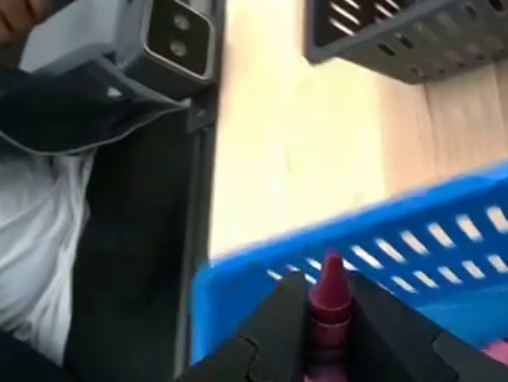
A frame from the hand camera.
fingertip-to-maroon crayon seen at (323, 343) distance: 21 mm.
